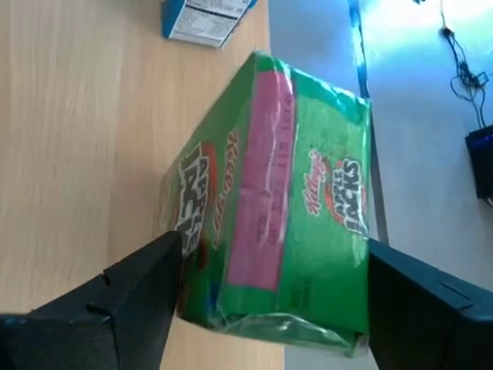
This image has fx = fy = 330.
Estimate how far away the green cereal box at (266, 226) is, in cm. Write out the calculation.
True size: about 7.2 cm
Edges: (266, 55), (266, 340)
Apparent size = 340 - 55 = 285 px
Depth = focal length * true size / apparent size = 330 * 7.2 / 285 = 8.3 cm
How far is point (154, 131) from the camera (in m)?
0.201
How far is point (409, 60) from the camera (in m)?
2.244
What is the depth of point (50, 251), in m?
0.161
